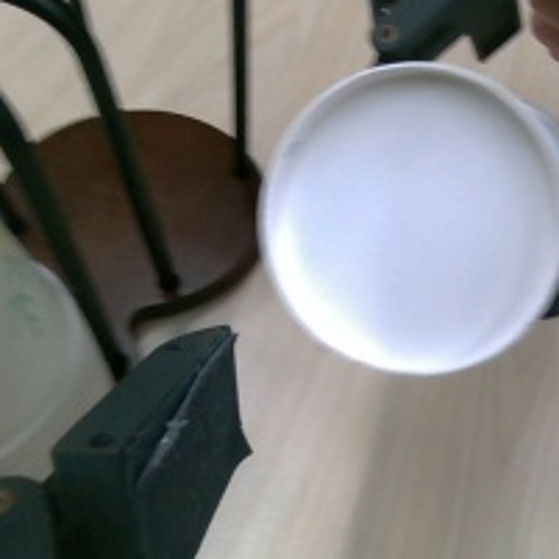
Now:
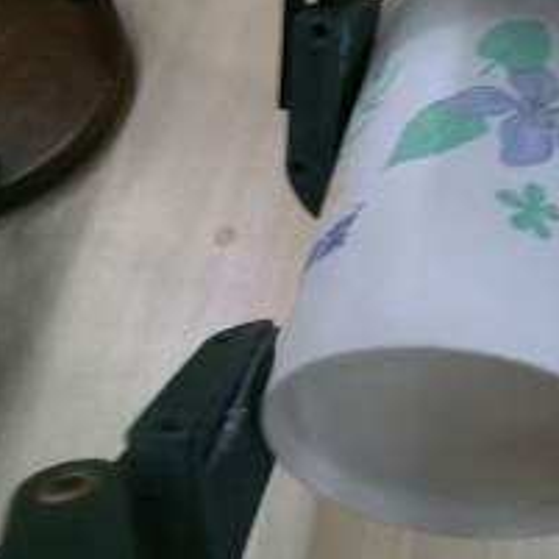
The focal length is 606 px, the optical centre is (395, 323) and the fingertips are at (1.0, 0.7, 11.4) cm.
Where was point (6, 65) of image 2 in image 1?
[192, 217]
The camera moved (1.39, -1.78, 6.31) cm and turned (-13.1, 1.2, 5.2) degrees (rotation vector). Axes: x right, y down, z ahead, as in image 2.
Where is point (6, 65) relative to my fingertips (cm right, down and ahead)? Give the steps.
Match in image 1: (192, 217)
Lens distortion: small
Without the rotation = (192, 217) rotated by (13.1, -1.2, -5.2) degrees = (148, 86)
Disparity in x = 148 - 6 = 142 px
Pixels from centre = 148 - 395 = -247 px
Depth = (focal length × move right - pixels from centre × move ahead) / disparity = (606 × 1.39 - (-247) × 6.31) / 142 = (842.34 - (-1558.57)) / 142 = 2400.91 / 142 = 16.9 cm
Right of the camera ≈ -11.0 cm
Down from the camera ≈ -7.3 cm
Offset = (right, down, depth) - fingertips = (-11.0, -7.3, 16.9) - (1.0, 0.7, 11.4) = (-12.0, -8.0, 5.5) cm
Is that point where the fingertips would close? no
